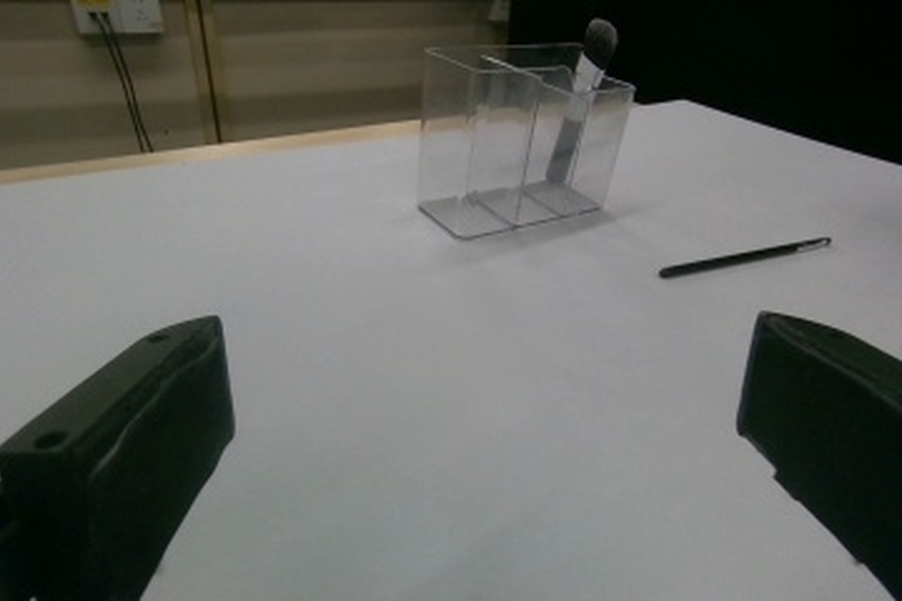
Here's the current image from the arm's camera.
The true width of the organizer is 5.2 inches.
